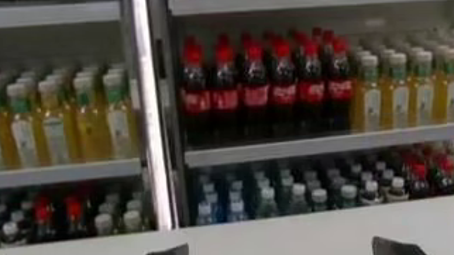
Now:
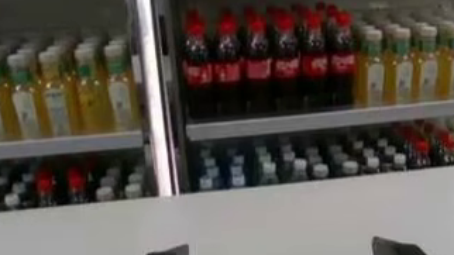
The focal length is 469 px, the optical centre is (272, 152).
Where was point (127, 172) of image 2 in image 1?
[126, 198]
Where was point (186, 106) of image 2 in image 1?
[185, 133]
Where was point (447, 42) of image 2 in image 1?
[443, 67]
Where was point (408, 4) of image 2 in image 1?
[403, 29]
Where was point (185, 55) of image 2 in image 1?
[183, 83]
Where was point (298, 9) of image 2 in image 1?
[295, 35]
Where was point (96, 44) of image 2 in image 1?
[95, 73]
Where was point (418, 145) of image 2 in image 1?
[415, 169]
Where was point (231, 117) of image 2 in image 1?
[230, 143]
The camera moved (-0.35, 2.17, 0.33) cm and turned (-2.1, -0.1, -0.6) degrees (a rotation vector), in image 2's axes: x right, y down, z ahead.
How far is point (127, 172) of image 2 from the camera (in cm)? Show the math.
Same point in image 1: (126, 198)
Lens distortion: small
Without the rotation = (126, 198) rotated by (2.1, 0.1, 0.6) degrees = (127, 179)
Shift in y = 179 - 172 = 7 px, too small to triangulate
Depth by eye: about 127.6 cm
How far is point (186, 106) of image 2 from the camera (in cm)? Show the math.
Same point in image 1: (185, 133)
Lens distortion: small
Without the rotation = (185, 133) rotated by (2.1, 0.1, 0.6) degrees = (186, 115)
Shift in y = 115 - 106 = 9 px, too small to triangulate
Depth by eye: about 111.9 cm
